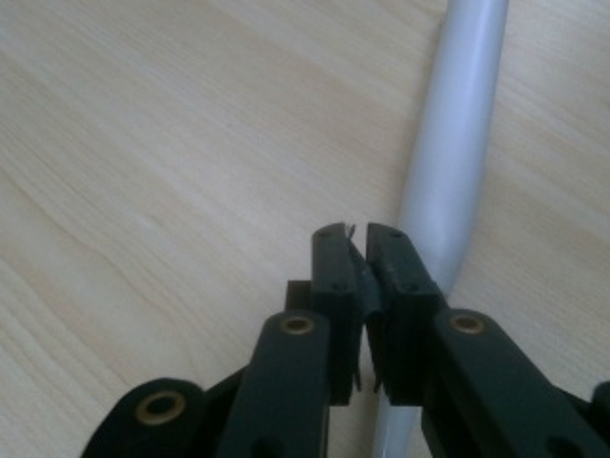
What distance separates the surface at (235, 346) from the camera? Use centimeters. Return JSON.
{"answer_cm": 13.2}

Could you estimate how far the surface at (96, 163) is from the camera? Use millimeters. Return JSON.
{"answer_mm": 162}

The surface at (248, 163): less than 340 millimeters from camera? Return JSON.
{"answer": true}

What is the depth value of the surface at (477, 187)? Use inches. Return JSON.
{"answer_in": 5.7}

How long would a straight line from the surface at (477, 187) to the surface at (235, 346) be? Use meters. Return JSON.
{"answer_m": 0.099}

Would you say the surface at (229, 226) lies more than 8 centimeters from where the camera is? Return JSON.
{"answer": true}

